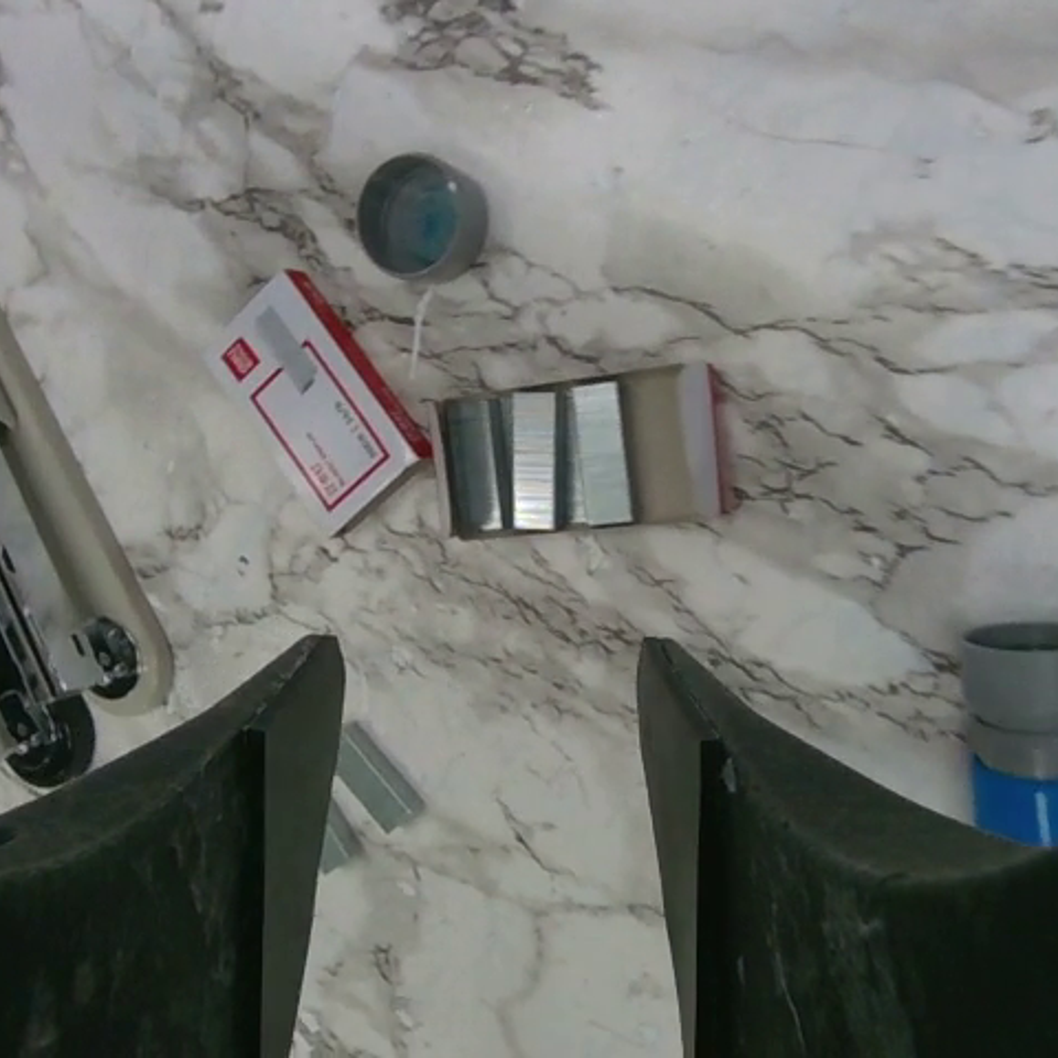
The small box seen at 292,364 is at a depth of 0.27 m.
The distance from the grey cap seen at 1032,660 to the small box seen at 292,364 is 0.20 m.
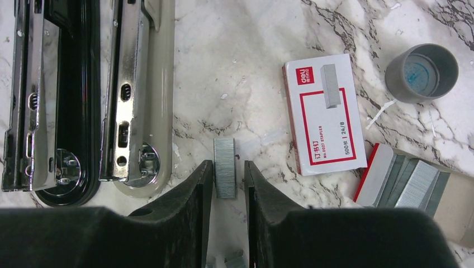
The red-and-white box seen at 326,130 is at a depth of 0.14 m.
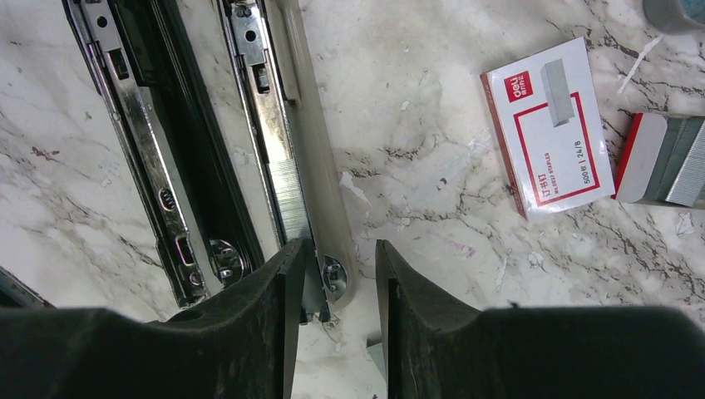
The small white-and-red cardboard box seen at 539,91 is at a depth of 0.15 m.
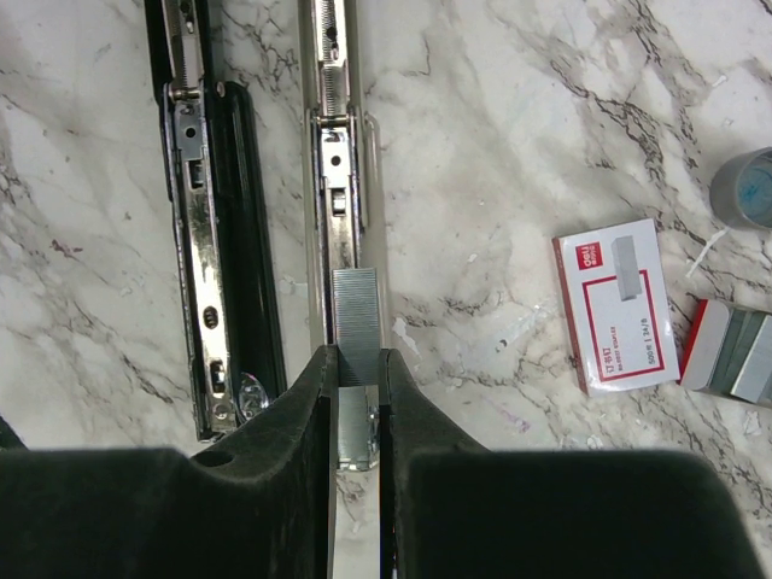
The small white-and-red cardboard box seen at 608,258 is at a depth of 0.21 m.
